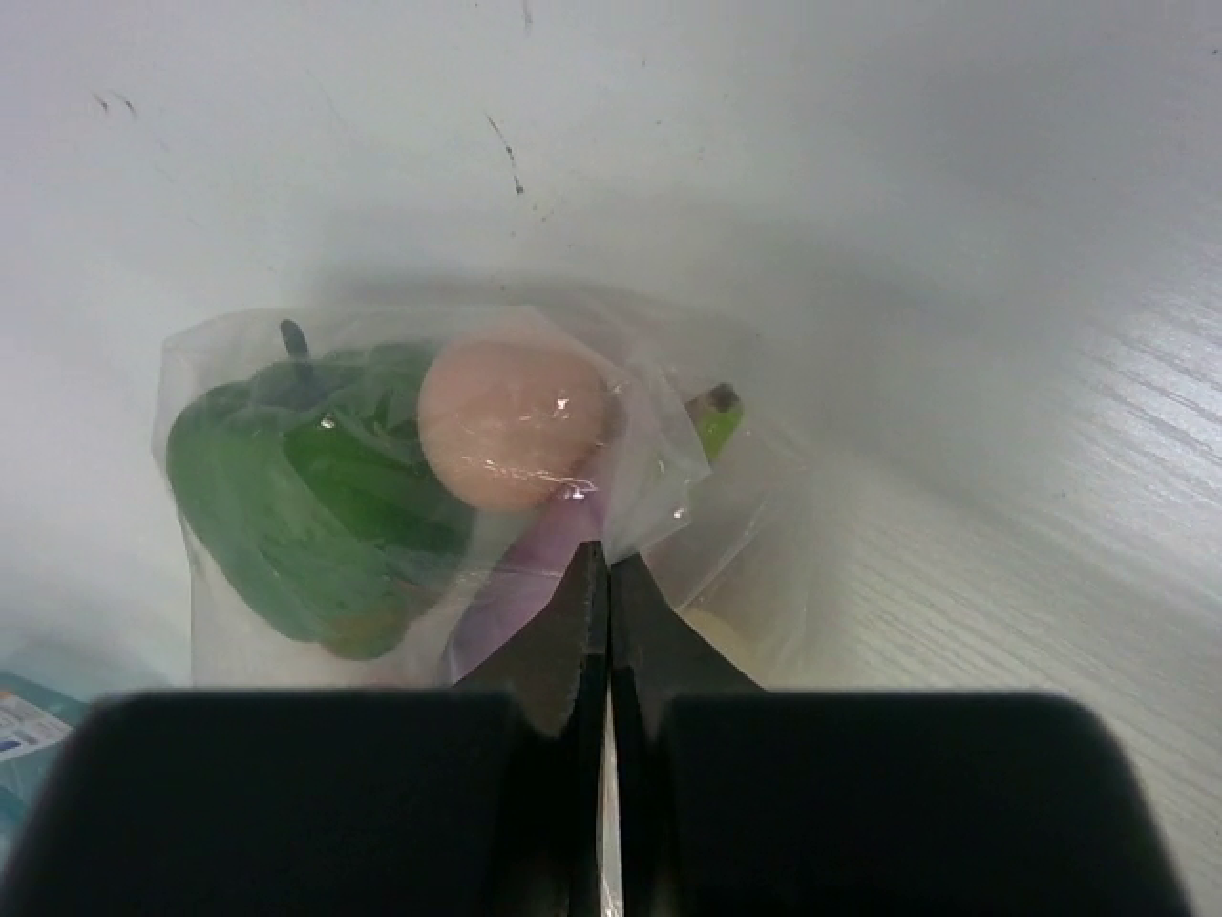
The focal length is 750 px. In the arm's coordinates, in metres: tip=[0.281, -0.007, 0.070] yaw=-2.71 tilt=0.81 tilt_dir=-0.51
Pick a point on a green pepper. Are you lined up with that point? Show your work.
Green pepper: at (302, 482)
Where the gripper would land if it went straight down: (688, 518)
Gap right in the picture: about -0.094 m
Gap up in the picture: about 0.005 m
Picture right, in the arm's axes = (cos(yaw), sin(yaw)) = (cos(-2.71), sin(-2.71)) = (-0.908, -0.418)
Picture up, in the arm's axes = (-sin(yaw), cos(yaw)) = (0.418, -0.908)
Move = gap right * picture right + gap up * picture up = -0.094 * (-0.908, -0.418) + 0.005 * (0.418, -0.908) = (0.087, 0.035) m
Target = tip + move = (0.281, -0.007) + (0.087, 0.035) = (0.368, 0.028) m
Length of the move = sqrt(0.087^2 + 0.035^2) = 0.094 m
Lined up (within 0.02 m)? 0.094 >= 0.02, so no
